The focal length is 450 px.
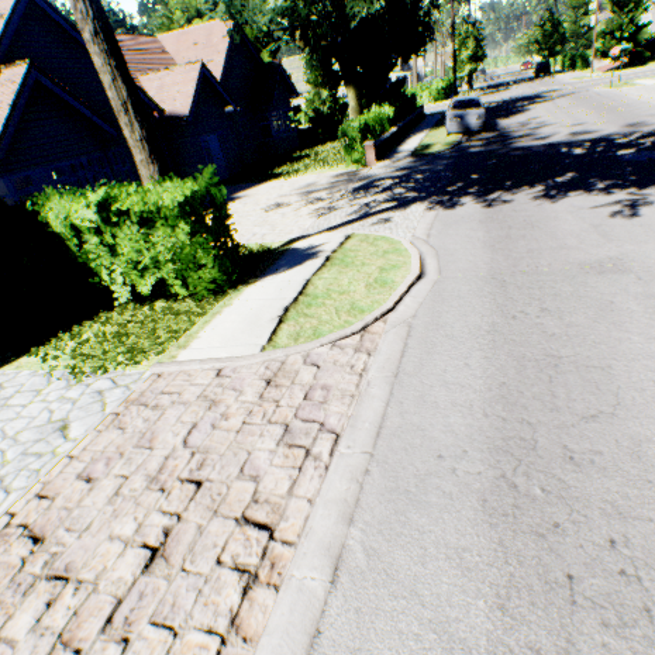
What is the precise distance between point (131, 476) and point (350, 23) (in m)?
25.5

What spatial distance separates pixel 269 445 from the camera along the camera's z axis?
471 cm

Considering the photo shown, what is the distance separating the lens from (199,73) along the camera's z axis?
2234 cm

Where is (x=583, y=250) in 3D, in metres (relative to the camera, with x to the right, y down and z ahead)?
(4.51, -1.34, 7.79)

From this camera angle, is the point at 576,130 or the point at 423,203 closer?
the point at 423,203

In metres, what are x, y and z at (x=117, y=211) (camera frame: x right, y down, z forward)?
(-3.85, -2.10, 8.65)

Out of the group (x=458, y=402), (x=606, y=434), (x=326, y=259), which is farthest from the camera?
(x=326, y=259)

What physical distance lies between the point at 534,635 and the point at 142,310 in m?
8.32

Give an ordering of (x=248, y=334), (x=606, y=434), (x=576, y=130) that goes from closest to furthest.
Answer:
(x=606, y=434) < (x=248, y=334) < (x=576, y=130)

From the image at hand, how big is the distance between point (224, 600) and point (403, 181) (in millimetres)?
14561

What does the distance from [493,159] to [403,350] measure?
13.1 m

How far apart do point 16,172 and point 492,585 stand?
16.7 metres

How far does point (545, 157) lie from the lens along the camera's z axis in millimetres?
15193

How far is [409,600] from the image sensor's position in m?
2.99

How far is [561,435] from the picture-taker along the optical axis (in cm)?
406

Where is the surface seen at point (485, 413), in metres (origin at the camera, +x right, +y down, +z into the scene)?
(1.64, 0.90, 4.54)

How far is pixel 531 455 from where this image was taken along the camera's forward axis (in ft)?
12.8

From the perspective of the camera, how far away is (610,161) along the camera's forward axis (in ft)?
43.0

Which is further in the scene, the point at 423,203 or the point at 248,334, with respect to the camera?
the point at 423,203

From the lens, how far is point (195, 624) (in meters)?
3.14

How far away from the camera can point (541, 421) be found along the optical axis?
4.27 meters

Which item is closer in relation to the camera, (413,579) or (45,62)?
(413,579)

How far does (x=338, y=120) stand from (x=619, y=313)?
34.2 m
